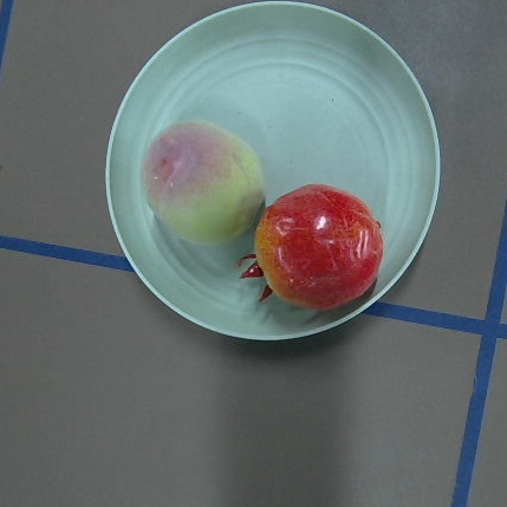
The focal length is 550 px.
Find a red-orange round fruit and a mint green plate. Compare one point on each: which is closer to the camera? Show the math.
Red-orange round fruit: at (319, 245), depth ≈ 31.3 cm
Mint green plate: at (310, 103), depth ≈ 38.7 cm
Depths: 31.3 < 38.7
Answer: red-orange round fruit
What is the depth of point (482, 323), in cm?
37.4
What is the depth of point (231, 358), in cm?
40.0
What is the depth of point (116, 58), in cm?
41.6
